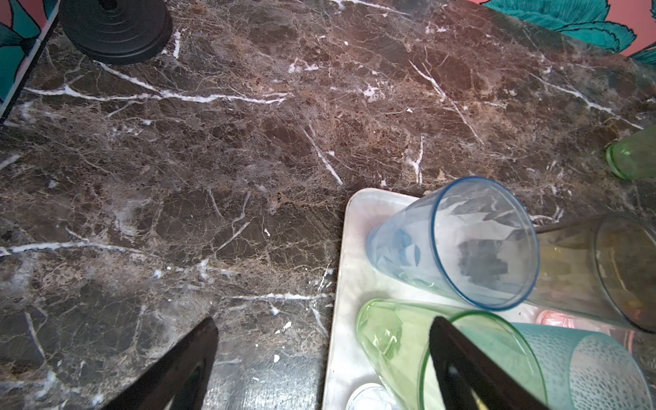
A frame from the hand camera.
How far ahead of the fingertips, in the direction they point, is the tray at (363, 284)?
Answer:
13.5 cm
how much do we shift the wrist sideways to center the fingers on the frosted teal tumbler at (593, 374)
Answer:
Right: 20.0 cm
In the wrist image, what vertical offset does the frosted teal tumbler at (593, 374) have from the end effector's pointing axis?
Answer:
Down: 9.8 cm
Which way, and how far, should the hand shift sideways to be centered on the tray?
Answer:
Right: 4.8 cm
how far forward along the gripper's pointing direction is the frosted teal tumbler at (593, 374) relative to the finger tips
Answer:
3.4 cm
